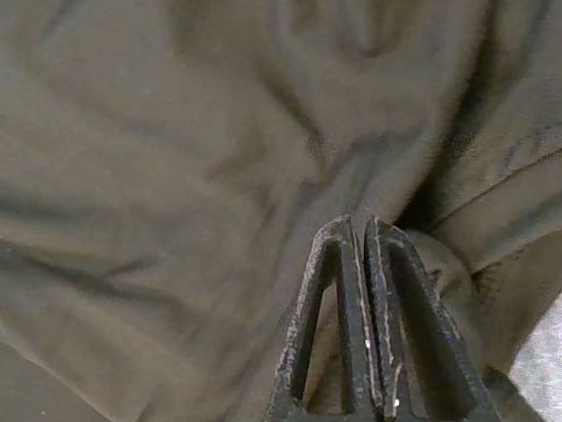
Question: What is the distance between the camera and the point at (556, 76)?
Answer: 137 millimeters

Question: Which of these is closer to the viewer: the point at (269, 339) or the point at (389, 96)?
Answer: The point at (389, 96)

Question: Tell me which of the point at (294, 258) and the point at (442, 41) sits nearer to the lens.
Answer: The point at (442, 41)

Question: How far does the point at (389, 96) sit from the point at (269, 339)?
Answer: 83 millimeters

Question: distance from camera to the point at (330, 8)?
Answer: 160 millimeters

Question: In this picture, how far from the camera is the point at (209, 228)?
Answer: 186 millimeters

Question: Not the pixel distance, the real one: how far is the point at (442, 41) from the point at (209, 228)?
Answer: 88 millimeters

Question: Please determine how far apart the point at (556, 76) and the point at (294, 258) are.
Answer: 87 millimeters

